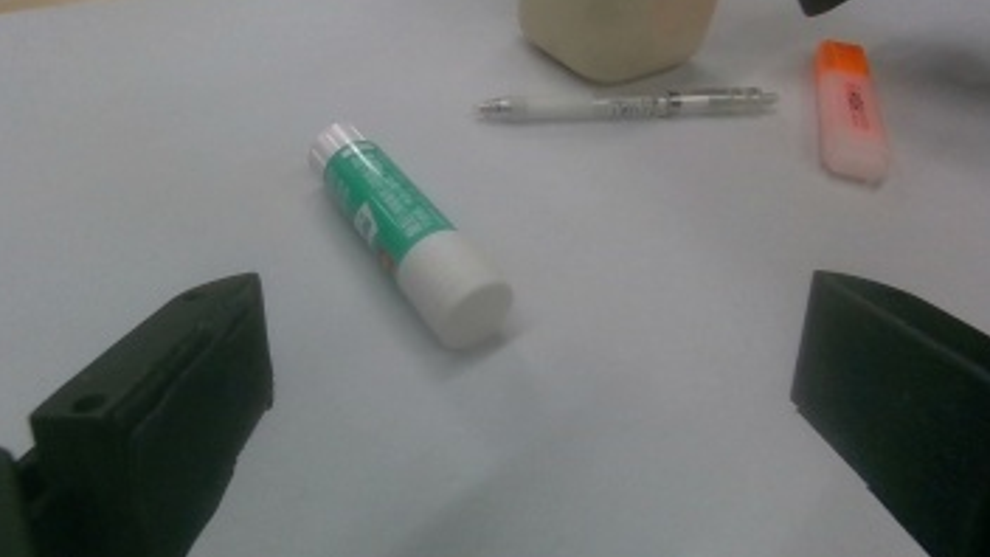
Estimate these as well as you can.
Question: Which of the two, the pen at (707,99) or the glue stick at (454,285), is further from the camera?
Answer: the pen

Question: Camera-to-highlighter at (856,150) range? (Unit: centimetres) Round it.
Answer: 26 centimetres

